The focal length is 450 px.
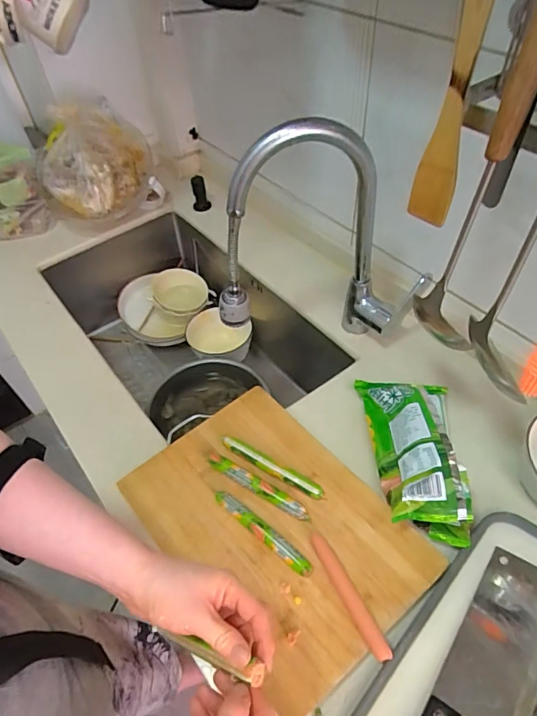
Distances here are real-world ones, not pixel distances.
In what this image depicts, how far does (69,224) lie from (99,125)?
0.679 feet

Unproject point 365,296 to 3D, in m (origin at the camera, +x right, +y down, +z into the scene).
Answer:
(0.152, -0.093, 0.734)

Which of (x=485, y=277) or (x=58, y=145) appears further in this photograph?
(x=58, y=145)

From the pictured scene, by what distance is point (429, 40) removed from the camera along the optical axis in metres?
0.59

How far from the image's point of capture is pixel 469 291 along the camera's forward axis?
0.66 m

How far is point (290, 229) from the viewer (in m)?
0.95

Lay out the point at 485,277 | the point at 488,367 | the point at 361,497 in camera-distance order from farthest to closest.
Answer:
the point at 485,277
the point at 361,497
the point at 488,367

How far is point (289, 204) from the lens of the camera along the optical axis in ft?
3.13

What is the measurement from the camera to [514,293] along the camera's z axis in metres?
0.64

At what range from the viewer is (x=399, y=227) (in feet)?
2.41

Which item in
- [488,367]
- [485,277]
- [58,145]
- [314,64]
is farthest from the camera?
[58,145]

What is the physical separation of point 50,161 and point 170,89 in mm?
299

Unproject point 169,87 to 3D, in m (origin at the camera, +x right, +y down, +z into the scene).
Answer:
(-0.209, -0.558, 1.020)

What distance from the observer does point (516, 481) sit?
23.11 inches

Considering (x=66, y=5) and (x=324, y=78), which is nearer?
(x=66, y=5)

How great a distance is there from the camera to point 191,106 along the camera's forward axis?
3.446 ft

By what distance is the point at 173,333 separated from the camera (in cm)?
108.0

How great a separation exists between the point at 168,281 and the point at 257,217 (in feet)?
0.94

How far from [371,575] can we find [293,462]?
6.84 inches

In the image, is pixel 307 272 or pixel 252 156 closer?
pixel 252 156

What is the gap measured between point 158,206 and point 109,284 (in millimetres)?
238

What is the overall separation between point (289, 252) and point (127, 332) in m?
0.48

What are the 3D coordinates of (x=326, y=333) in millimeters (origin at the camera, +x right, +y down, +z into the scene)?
(102, -39, 811)
